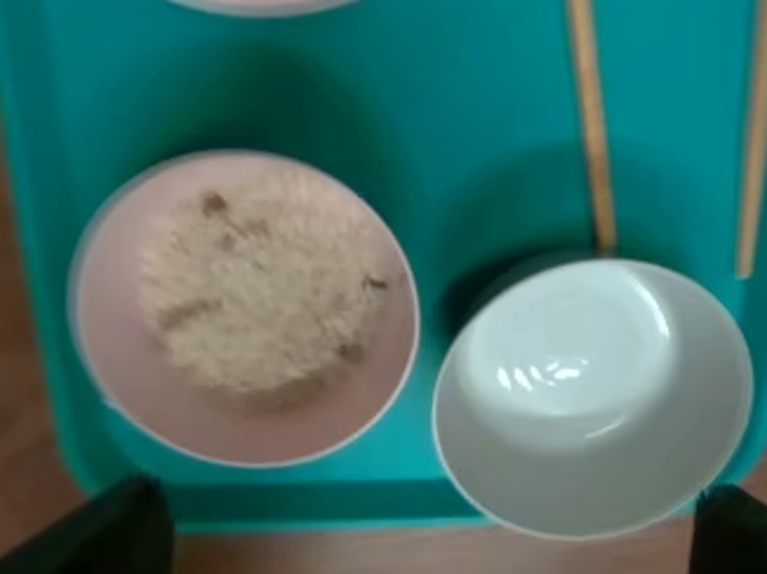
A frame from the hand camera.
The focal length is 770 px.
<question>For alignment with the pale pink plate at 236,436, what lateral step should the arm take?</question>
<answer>left: 77 mm</answer>
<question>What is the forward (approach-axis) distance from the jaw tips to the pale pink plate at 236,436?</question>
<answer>about 163 mm</answer>
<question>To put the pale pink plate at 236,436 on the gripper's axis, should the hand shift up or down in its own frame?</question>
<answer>down</answer>
